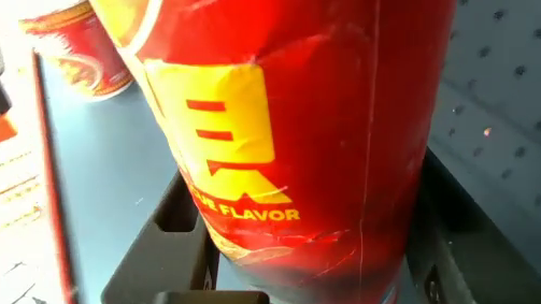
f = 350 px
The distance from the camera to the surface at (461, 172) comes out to 27.2 centimeters.
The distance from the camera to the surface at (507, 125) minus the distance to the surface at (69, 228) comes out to -5.1 centimeters.
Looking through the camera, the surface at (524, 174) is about 23.4 centimeters away.
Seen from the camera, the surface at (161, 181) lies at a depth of 29.8 centimeters.
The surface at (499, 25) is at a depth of 20.0 centimeters.
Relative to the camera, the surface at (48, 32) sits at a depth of 29.7 centimeters.
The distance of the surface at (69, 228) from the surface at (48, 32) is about 16.4 centimeters.
